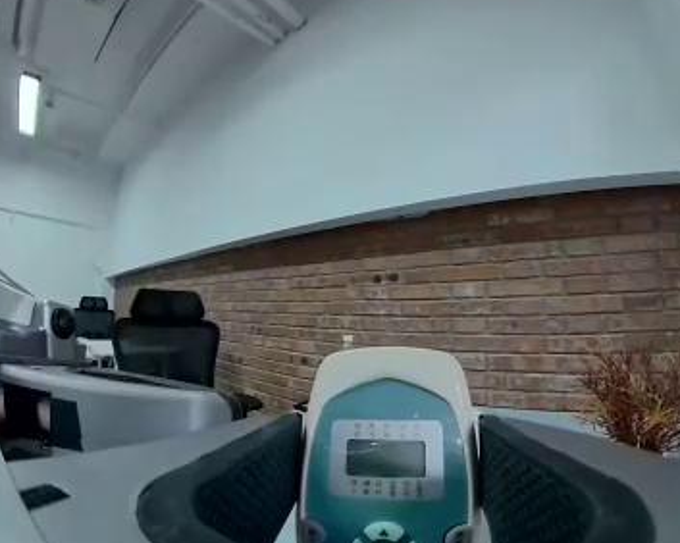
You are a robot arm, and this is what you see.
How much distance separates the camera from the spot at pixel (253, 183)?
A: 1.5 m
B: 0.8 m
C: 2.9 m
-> A
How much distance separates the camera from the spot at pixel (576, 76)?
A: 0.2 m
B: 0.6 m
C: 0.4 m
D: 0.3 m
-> B
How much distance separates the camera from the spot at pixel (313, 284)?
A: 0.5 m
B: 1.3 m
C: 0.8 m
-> B
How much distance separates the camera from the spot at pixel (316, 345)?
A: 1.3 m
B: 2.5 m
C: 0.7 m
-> A
